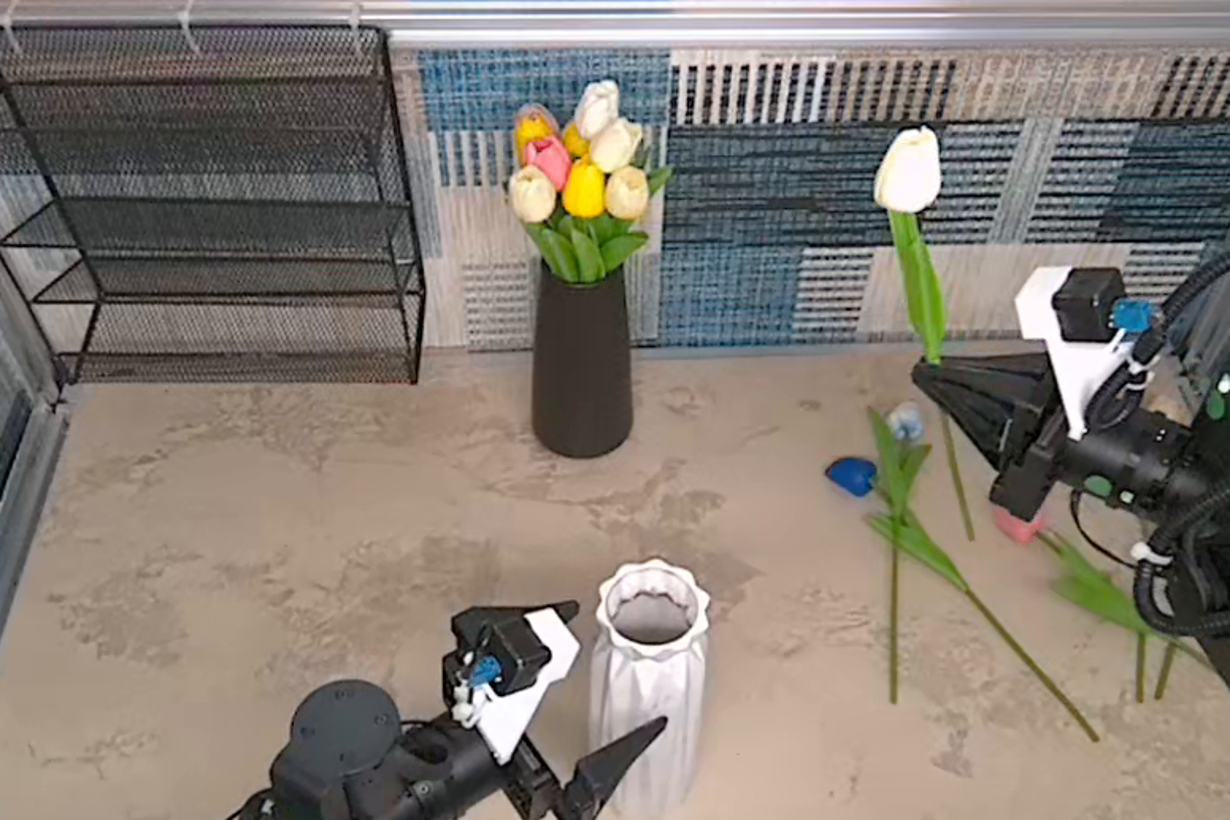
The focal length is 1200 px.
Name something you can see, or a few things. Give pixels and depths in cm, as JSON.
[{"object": "black cylindrical vase", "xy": [583, 337], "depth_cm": 108.0}, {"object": "black wire shelf rack", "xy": [284, 243], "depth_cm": 117.2}]
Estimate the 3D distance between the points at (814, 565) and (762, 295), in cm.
31.9
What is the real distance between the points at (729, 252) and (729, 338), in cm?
11.5
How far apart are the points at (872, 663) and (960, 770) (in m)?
0.111
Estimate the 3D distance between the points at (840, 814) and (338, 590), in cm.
46.0
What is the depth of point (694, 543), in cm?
109.1
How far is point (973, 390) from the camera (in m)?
0.710
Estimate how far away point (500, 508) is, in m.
1.120
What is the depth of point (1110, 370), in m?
0.646
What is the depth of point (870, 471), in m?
1.116
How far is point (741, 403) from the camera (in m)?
1.192
